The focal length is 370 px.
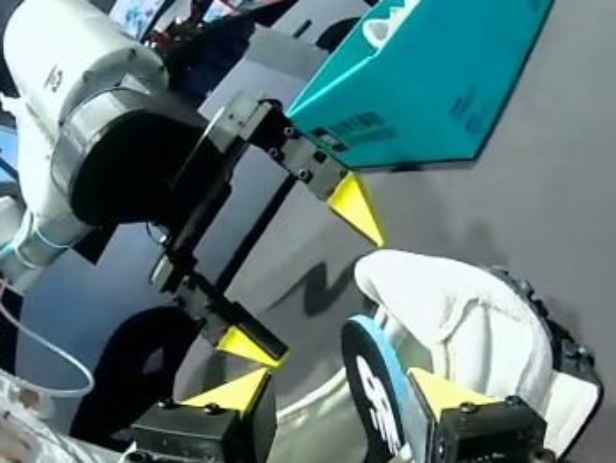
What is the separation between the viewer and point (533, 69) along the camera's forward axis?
0.318 meters

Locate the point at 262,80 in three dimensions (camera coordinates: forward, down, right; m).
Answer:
(2.342, -1.001, -0.318)

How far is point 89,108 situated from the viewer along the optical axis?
14.8cm

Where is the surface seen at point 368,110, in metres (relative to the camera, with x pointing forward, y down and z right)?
(0.380, -0.129, 0.062)

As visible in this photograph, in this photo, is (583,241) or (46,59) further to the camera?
(46,59)

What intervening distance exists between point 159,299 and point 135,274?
241mm

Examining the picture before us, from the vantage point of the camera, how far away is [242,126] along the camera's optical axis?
0.628ft

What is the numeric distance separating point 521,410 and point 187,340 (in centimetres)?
270.9

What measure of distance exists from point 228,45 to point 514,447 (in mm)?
2753

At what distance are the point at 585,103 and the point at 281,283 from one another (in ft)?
1.631

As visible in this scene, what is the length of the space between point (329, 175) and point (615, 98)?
237 mm

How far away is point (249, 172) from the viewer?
248.1 centimetres

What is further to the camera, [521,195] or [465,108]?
[465,108]

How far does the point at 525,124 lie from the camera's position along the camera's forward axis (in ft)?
0.956

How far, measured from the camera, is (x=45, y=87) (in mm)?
204

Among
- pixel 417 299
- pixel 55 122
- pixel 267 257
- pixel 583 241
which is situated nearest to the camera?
pixel 417 299

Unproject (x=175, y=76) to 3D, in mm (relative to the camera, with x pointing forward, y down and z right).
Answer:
(2344, -1070, -937)

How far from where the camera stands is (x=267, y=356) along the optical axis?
0.208m

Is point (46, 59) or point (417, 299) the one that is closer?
point (417, 299)

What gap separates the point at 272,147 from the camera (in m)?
0.197

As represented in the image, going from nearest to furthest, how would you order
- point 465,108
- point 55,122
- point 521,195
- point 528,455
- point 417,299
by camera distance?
point 528,455 < point 417,299 < point 55,122 < point 521,195 < point 465,108

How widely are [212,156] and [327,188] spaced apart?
6.8 centimetres

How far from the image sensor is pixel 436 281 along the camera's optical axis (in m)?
0.132
